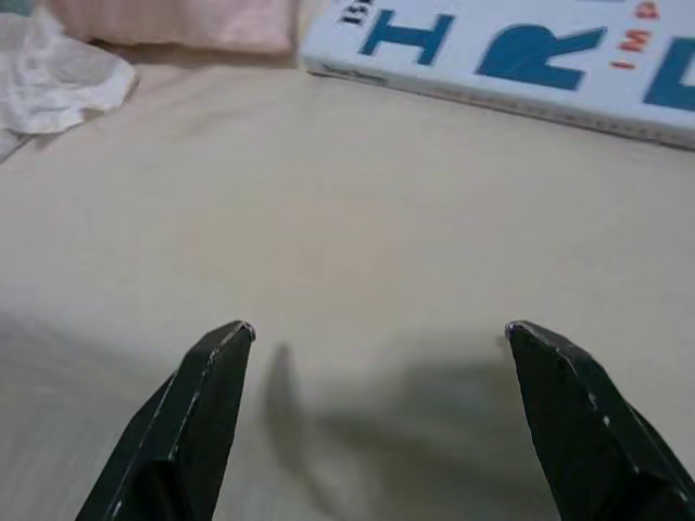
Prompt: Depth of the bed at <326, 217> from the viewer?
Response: 17.0 centimeters

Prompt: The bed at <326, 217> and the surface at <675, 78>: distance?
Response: 12.7 centimeters

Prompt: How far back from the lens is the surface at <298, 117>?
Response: 20.2 centimeters

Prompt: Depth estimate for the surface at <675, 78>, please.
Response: 14.6 centimeters

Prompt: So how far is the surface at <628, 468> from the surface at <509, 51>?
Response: 15.4 centimeters

